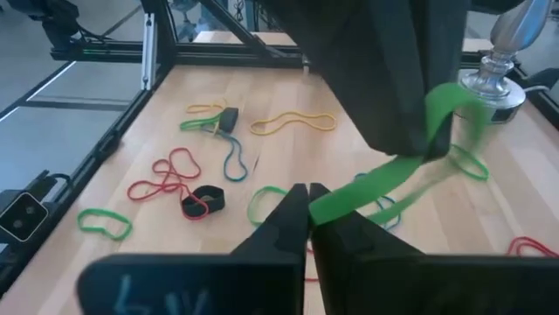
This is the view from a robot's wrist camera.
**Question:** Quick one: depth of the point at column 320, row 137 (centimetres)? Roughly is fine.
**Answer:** 46 cm

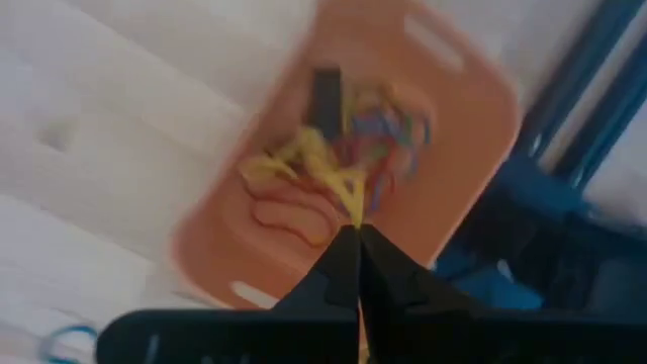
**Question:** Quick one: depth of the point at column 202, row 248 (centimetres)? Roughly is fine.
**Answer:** 21 cm

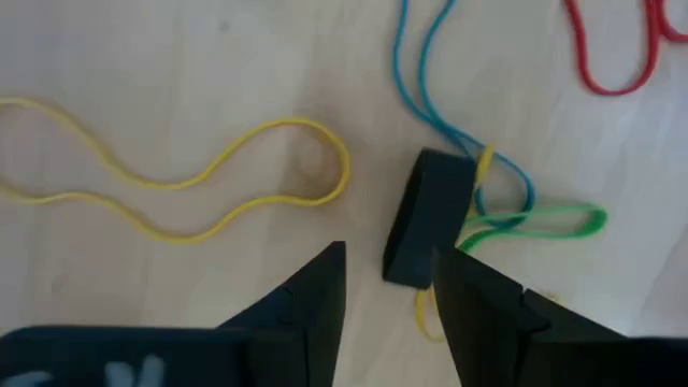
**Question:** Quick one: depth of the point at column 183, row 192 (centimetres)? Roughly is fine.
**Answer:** 15 cm

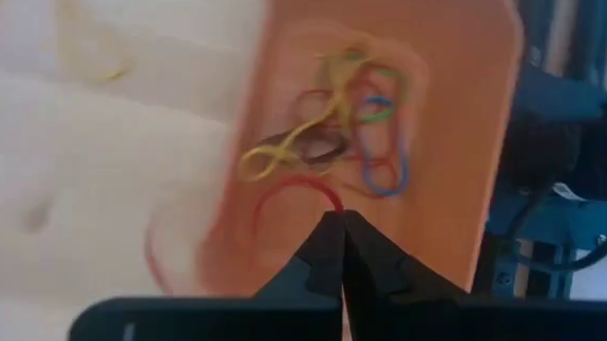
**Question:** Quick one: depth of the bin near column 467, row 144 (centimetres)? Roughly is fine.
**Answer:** 21 cm

